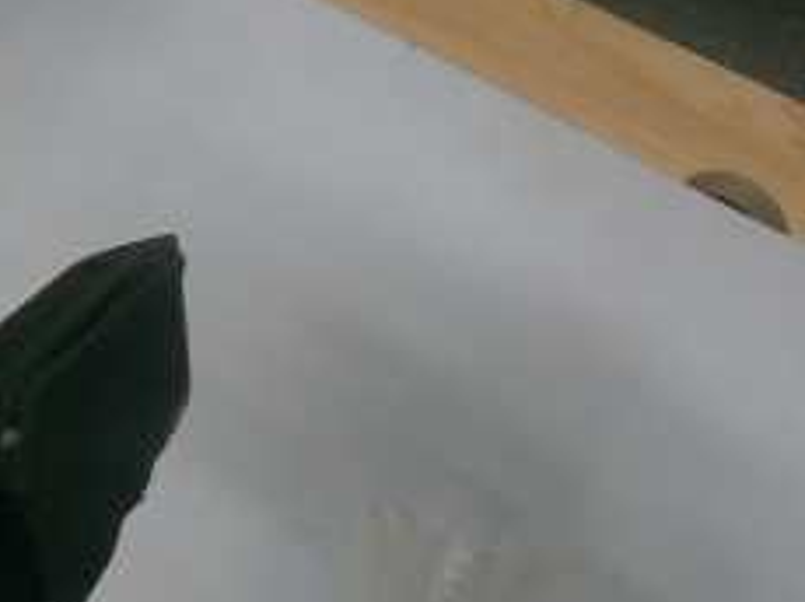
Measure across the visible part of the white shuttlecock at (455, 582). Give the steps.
Actual size ~ 6.2 cm
Edges: (348, 582), (558, 582)
Apparent size = 558 - 348 = 210 px
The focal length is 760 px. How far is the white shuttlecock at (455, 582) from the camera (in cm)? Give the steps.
Distance = focal length * actual size / apparent size = 760 * 6.2 / 210 = 22.4 cm
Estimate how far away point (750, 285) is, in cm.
28.6
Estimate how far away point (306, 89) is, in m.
0.308
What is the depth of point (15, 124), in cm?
28.3
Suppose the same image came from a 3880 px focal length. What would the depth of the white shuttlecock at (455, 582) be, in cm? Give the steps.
Distance = focal length * actual size / apparent size = 3880 * 6.2 / 210 = 114.6 cm
